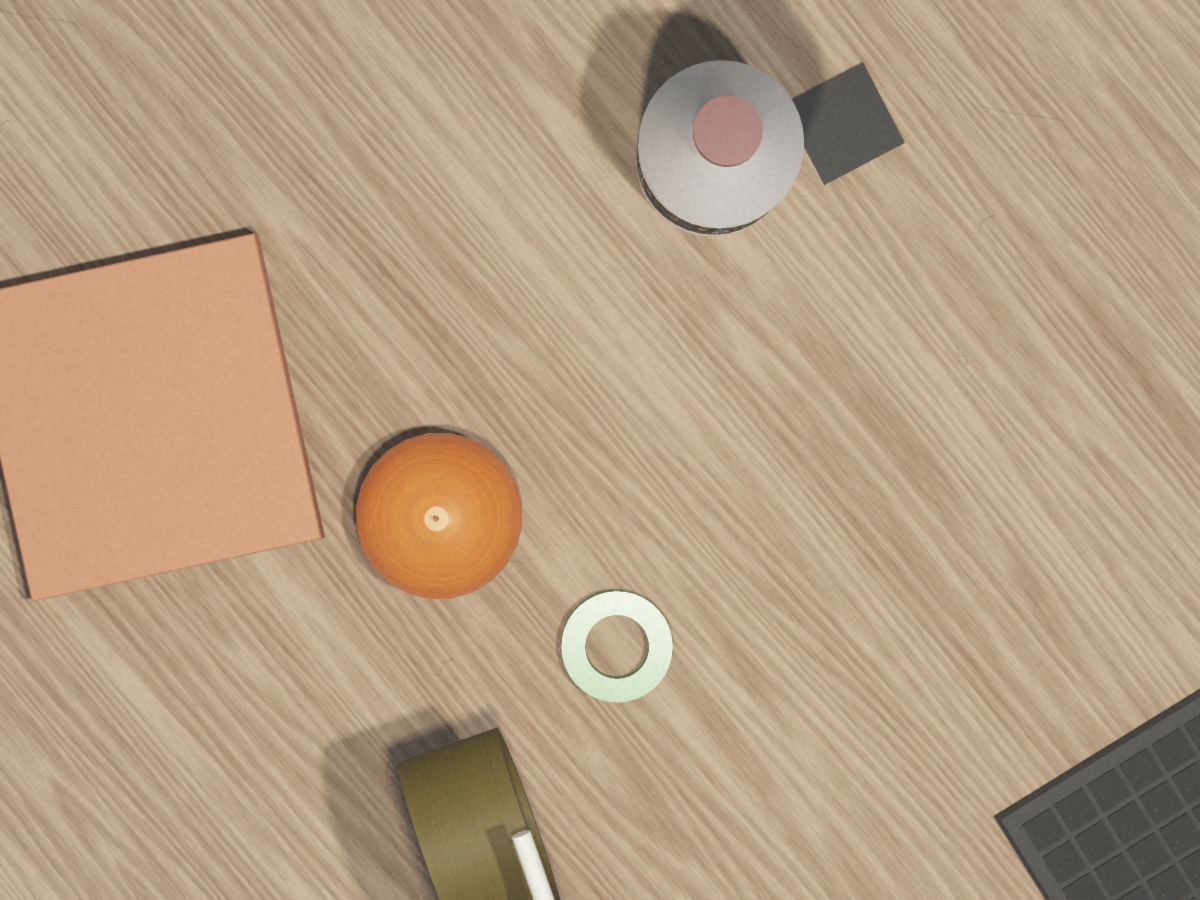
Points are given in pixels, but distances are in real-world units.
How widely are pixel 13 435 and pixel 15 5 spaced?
0.711 feet

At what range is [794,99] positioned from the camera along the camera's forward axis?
218.2cm

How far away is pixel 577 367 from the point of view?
7.182 feet

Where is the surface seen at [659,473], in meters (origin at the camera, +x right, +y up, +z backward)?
(0.030, -0.012, -2.190)

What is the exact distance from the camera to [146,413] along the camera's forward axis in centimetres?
216.2

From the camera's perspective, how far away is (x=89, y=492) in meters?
2.16

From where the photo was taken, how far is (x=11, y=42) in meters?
2.19

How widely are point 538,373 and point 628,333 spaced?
49 mm

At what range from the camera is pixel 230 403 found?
2.16 metres

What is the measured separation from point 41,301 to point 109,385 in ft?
0.17

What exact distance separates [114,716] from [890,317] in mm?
438

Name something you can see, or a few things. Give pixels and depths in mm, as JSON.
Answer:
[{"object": "tile", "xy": [845, 124], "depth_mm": 2183}]

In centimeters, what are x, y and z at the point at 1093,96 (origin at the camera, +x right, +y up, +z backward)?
(24.7, 17.7, -218.5)

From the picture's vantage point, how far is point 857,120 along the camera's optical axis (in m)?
2.18

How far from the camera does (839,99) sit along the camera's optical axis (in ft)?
7.16
